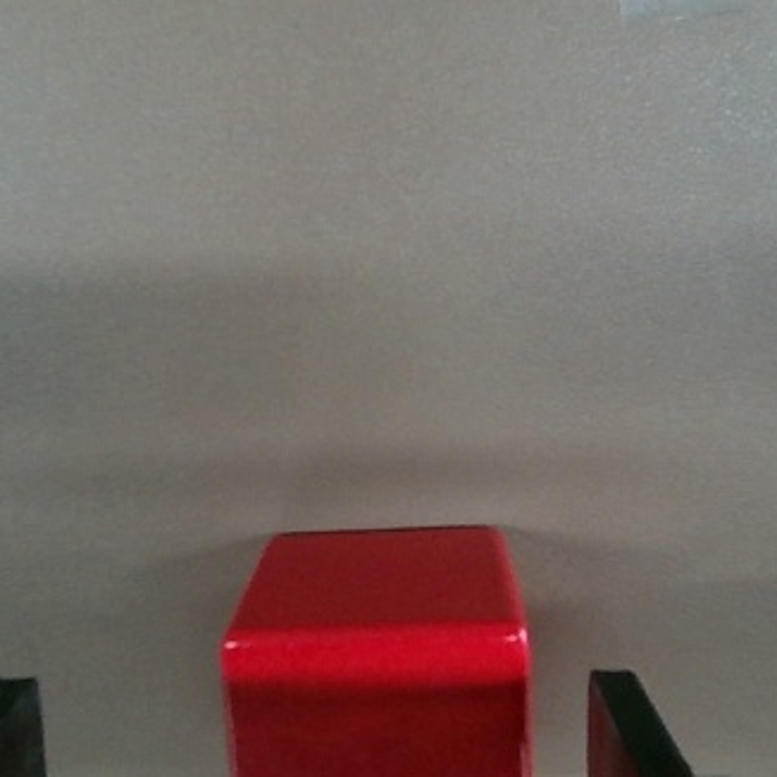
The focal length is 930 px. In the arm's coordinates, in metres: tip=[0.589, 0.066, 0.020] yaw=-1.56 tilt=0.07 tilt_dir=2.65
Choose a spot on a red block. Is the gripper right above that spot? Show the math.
Red block: at (377, 711)
Where the gripper would land: (321, 693)
Error right in the image ≈ 0.011 m
Error up in the image ≈ 0.006 m
Image right, in the arm's axes = (cos(yaw), sin(yaw)) = (cos(-1.56), sin(-1.56)) = (0.011, -1.000)
Image up, in the arm's axes = (-sin(yaw), cos(yaw)) = (1.000, 0.011)
Move = error right × image right + error up × image up = 0.011 × (0.011, -1.000) + 0.006 × (1.000, 0.011) = (0.006, -0.011) m
New position = tip + move = (0.589, 0.066) + (0.006, -0.011) = (0.595, 0.055) m
Distance to move = √(0.006² + (-0.011)²) = 0.013 m
Lined up (within 0.02 m)? 0.013 < 0.02, so yes
